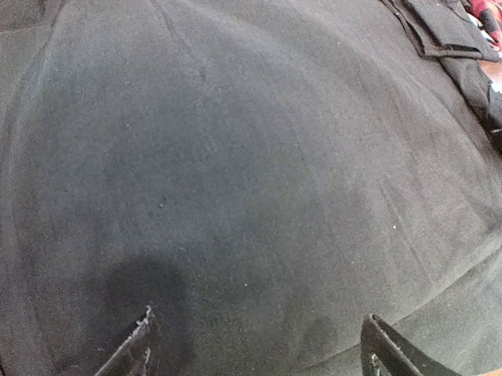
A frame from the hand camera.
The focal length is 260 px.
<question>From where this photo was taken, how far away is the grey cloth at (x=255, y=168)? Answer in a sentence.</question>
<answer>It's roughly 136 mm from the lens.</answer>
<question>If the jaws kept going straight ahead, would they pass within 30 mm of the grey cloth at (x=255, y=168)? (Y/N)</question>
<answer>N.</answer>
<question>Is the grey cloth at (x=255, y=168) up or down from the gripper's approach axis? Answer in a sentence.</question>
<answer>Move the gripper up.</answer>
